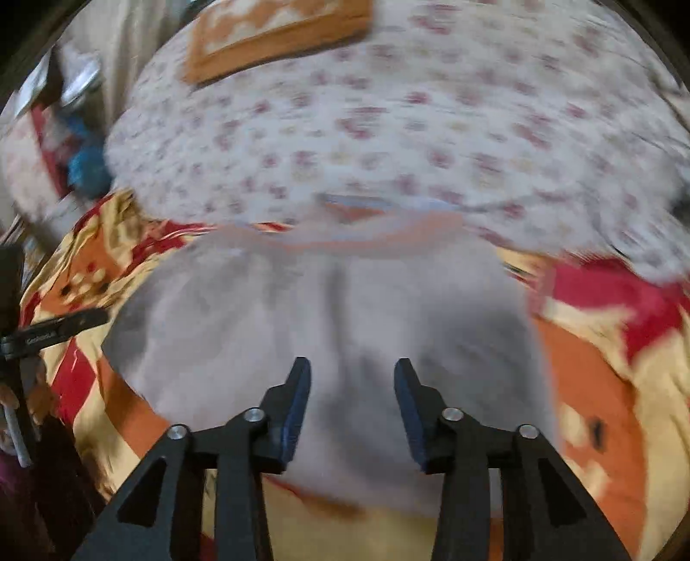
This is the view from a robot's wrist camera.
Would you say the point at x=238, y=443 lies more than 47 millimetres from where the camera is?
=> yes
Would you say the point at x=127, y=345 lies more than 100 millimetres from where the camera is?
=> yes
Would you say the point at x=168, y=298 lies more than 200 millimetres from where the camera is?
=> yes
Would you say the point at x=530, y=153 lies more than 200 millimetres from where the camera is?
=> yes
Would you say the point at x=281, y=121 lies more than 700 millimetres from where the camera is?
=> no
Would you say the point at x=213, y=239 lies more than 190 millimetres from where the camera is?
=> yes
